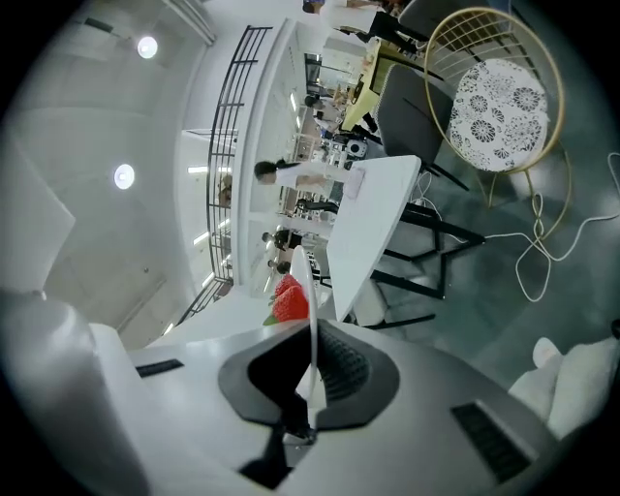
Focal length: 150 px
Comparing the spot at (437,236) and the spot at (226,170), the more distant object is the spot at (226,170).
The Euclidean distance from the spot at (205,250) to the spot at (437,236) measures 7.73 m.
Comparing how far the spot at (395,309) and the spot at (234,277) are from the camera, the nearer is the spot at (395,309).
